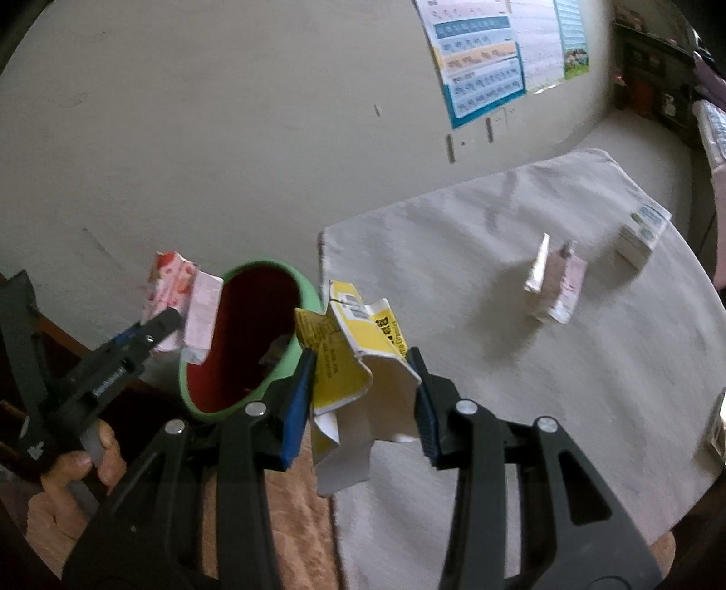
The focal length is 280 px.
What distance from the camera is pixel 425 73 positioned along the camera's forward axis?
0.474 metres

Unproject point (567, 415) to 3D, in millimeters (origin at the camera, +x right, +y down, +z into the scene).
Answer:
(181, 113, 175)

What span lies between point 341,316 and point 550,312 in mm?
196

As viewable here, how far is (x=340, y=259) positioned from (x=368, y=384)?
29.8cm

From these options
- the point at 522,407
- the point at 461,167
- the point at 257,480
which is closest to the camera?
the point at 257,480

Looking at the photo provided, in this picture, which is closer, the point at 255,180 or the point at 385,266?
the point at 385,266

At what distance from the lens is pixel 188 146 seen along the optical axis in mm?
353

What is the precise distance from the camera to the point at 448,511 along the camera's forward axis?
16.6 cm

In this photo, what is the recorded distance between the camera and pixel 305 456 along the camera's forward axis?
22.2cm

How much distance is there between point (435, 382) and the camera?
3.56 inches

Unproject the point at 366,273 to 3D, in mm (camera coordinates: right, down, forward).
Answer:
(7, -15, 347)

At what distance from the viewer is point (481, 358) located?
0.238 m

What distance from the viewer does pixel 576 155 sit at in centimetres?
33.0

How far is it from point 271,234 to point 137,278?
29.9cm

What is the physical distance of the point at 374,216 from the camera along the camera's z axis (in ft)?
1.332

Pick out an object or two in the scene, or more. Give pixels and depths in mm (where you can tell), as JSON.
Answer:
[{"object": "green bin", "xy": [247, 338], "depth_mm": 470}, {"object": "white cloth", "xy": [522, 363], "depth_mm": 220}, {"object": "pink packet", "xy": [556, 288], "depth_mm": 212}, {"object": "small box", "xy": [642, 234]}]

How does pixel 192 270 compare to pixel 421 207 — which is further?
pixel 421 207

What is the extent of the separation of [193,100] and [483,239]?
0.480 metres
